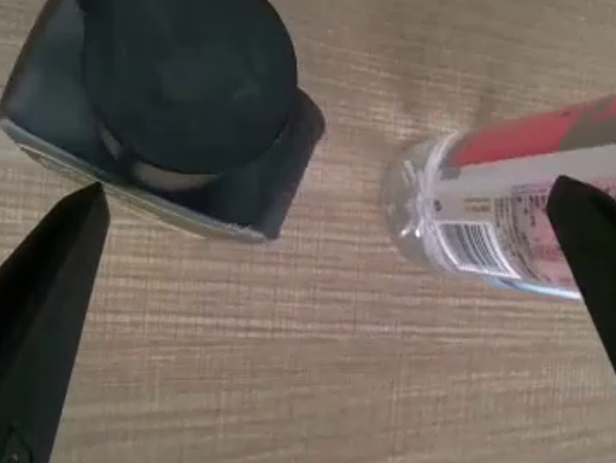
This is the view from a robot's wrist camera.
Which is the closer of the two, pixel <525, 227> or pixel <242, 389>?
Pixel <525, 227>

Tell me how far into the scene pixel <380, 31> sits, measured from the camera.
About 23.6 cm

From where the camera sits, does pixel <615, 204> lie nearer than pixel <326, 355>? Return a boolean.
True

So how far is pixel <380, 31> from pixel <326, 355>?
About 13.6 cm

